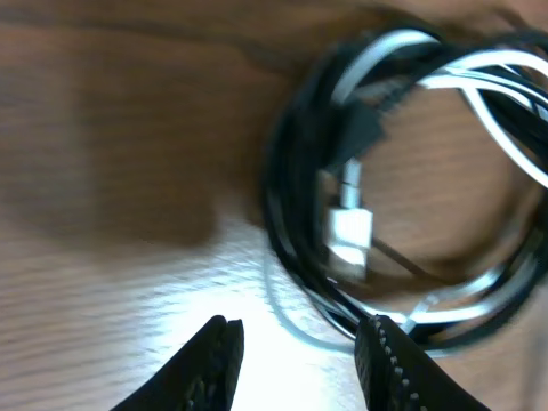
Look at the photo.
Prompt: Tell me if pixel (335, 187) is nearer to the camera than 8 cm. Yes or no?
Response: No.

Prompt: Find the depth of pixel (362, 186). I need it in centimetres.
Response: 12.7 cm.

Prompt: How much distance separates the camera from pixel (134, 321)? I need it in centimetres.
Response: 12.3 cm.

Prompt: farther from camera: pixel (280, 180) or pixel (459, 251)?
Response: Pixel (459, 251).

Prompt: How much distance separates the camera from pixel (129, 156)? I need it in centimetres.
Response: 11.2 cm.

Prompt: How far off is pixel (396, 262) from pixel (129, 156)? I need it in centimetres.
Response: 9.8 cm.

Prompt: Is the gap between the camera and pixel (396, 262) smaller than 20 cm? Yes or no?
Response: Yes.

